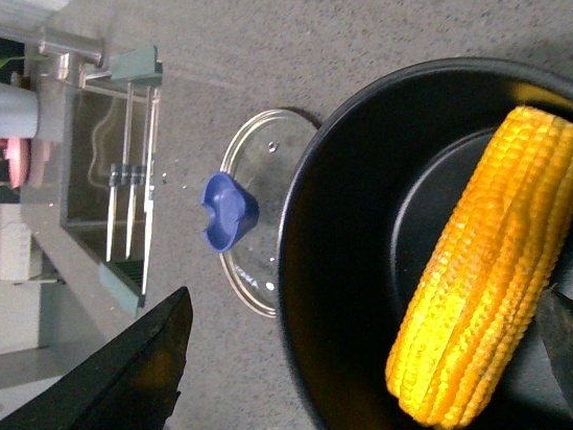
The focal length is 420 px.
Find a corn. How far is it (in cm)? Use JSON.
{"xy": [487, 263], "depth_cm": 17.4}
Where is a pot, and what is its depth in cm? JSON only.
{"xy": [320, 263], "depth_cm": 23.2}
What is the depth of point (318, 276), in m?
0.23
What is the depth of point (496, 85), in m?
0.14
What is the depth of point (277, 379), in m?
0.35
